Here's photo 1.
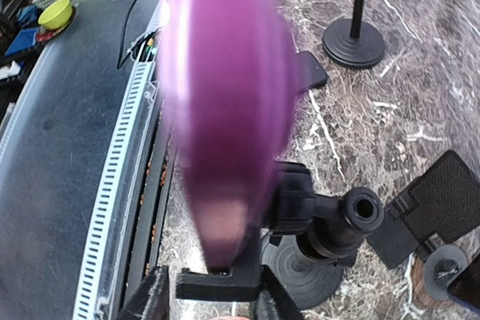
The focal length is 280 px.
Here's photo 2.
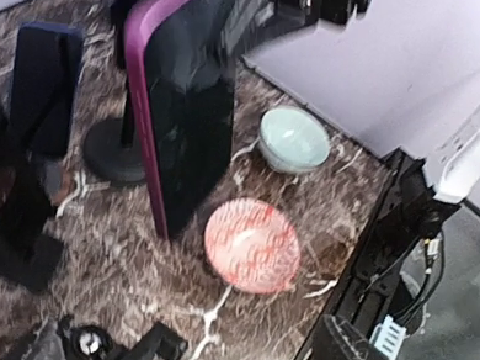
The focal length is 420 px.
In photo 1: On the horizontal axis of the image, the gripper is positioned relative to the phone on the left.
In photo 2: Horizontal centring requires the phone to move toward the right.
